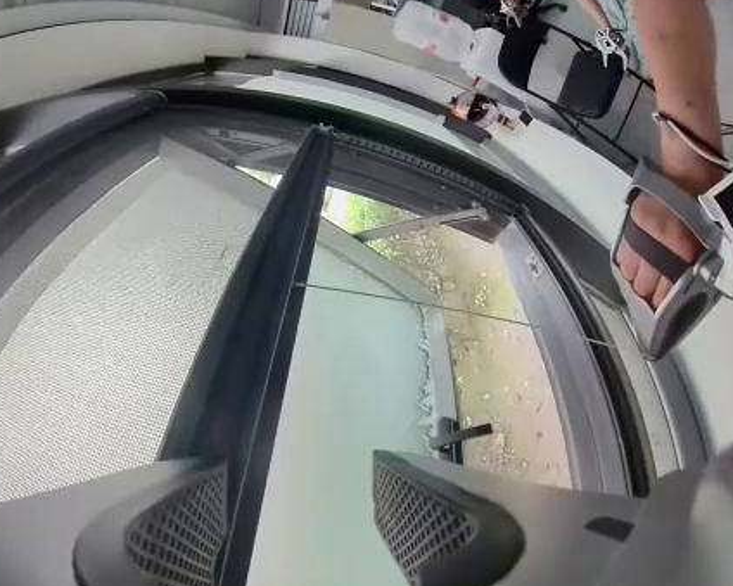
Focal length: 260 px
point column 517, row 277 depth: 0.54 meters
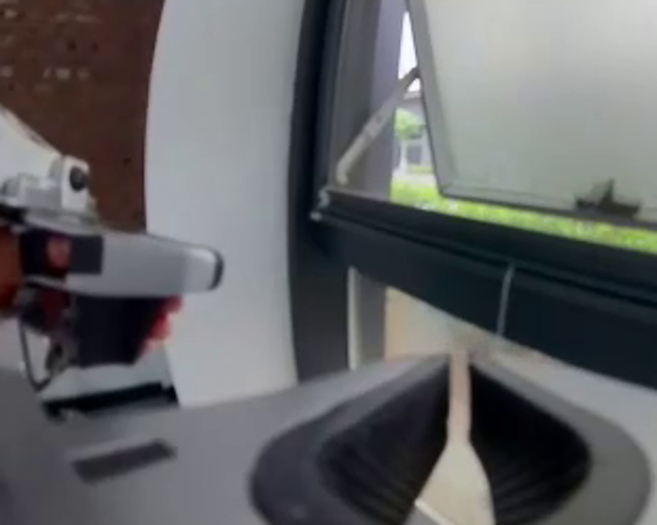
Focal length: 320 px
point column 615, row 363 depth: 0.20 meters
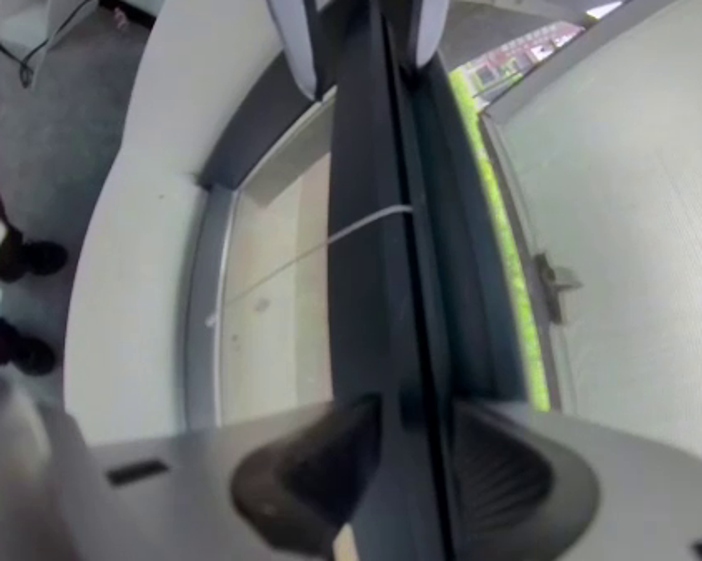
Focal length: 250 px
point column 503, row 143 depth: 0.41 meters
